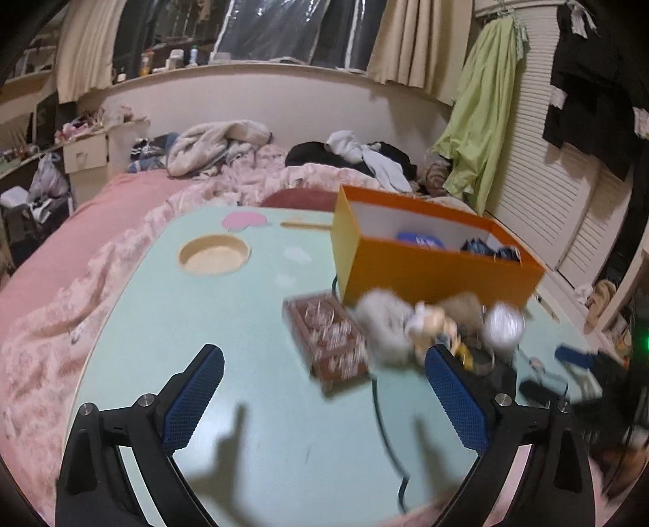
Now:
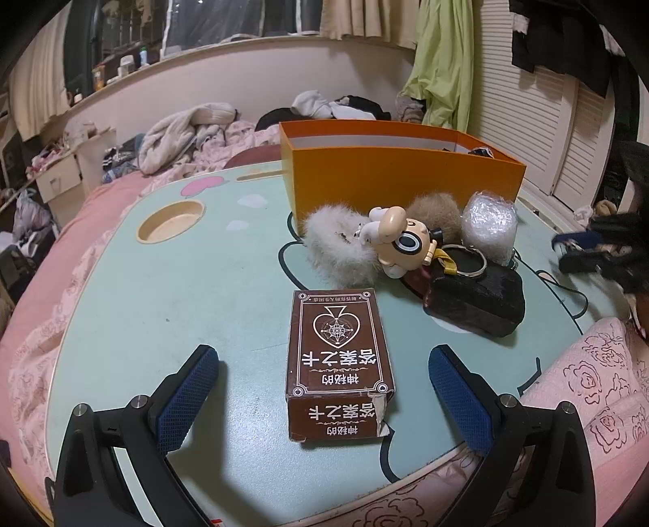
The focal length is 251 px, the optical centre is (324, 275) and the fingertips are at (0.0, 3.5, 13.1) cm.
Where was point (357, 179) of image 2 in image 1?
[408, 271]
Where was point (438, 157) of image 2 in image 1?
[476, 261]
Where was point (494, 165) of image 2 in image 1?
[520, 271]
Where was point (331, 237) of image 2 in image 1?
[380, 322]
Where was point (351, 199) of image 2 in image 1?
[397, 285]
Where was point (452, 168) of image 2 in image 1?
[483, 269]
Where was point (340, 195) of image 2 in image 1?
[388, 279]
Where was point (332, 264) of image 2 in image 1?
[376, 344]
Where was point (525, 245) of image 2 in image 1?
[525, 341]
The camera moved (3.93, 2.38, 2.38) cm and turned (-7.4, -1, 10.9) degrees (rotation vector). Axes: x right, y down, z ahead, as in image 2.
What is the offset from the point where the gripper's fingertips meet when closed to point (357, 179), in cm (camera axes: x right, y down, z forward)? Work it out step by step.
Same point in image 1: (408, 271)
Lens distortion: small
Corrected for the turn = (408, 271) rotated by (7.4, 1, -10.9) degrees = (409, 222)
Shift in x = 409 − 357 = 52 px
Pixels from centre = 409 − 324 = 85 px
Depth = (focal length × move right − pixels from centre × move ahead) / shift = (251 × 3.93 − 85 × 2.38) / 52 = (986.43 − 202.3) / 52 = 784.13 / 52 = 15.1 cm
Right of the camera ≈ 2.1 cm
Down from the camera ≈ -6.1 cm
Offset = (right, down, depth) − fingertips = (2.1, -6.1, 15.1) − (0.0, 3.5, 13.1) = (2.1, -9.6, 2.0) cm
Between the fingers? no
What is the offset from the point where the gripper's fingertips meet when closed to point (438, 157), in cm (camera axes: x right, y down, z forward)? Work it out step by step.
Same point in image 1: (476, 261)
Lens distortion: too large to triangulate
Depth ≈ 14.8 cm
Right of the camera ≈ 8.0 cm
Down from the camera ≈ -8.3 cm
Offset = (right, down, depth) − fingertips = (8.0, -8.3, 14.8) − (0.0, 3.5, 13.1) = (8.0, -11.8, 1.7) cm
Between the fingers? no
